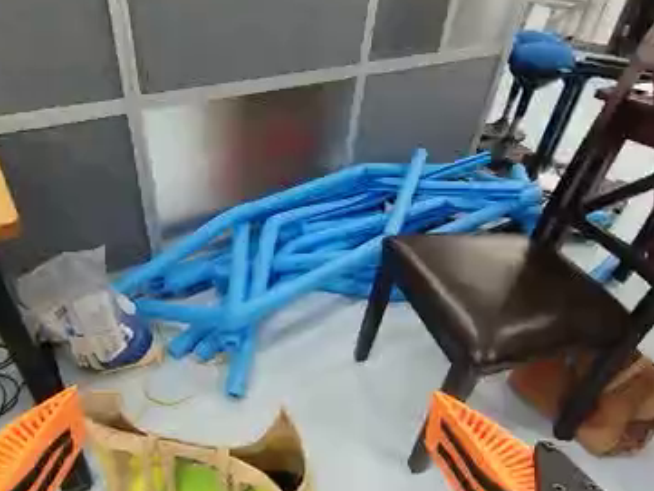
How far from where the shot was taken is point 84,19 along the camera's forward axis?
1057 millimetres

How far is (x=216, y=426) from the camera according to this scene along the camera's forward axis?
108.8cm

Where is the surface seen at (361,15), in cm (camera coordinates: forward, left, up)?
(159.2, -10.0, 74.7)

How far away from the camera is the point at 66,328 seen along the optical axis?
109.6 centimetres

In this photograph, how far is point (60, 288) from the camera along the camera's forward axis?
41.72 inches

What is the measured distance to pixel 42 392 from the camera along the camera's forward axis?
0.883 metres

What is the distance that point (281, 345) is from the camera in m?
1.380

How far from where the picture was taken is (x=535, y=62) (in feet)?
8.289

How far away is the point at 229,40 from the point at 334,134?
1.849 feet

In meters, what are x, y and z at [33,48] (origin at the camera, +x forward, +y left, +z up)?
(1.010, 0.699, 0.475)

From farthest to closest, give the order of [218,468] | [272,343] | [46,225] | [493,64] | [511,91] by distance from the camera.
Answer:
[511,91] → [493,64] → [272,343] → [46,225] → [218,468]

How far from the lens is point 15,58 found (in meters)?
0.995

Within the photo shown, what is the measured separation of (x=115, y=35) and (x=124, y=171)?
348 millimetres

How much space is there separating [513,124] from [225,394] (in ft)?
7.585

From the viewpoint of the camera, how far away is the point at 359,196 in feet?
6.150

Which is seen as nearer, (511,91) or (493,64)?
(493,64)

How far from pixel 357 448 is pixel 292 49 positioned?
3.979 ft

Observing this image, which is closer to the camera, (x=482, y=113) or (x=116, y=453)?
(x=116, y=453)

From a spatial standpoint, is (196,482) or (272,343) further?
(272,343)

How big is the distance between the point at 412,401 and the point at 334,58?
1.148 meters

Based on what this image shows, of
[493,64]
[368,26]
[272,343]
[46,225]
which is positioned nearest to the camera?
[46,225]

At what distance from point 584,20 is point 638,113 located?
20.425 feet

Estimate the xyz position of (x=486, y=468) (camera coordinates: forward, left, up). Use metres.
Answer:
(0.137, -0.050, -0.070)
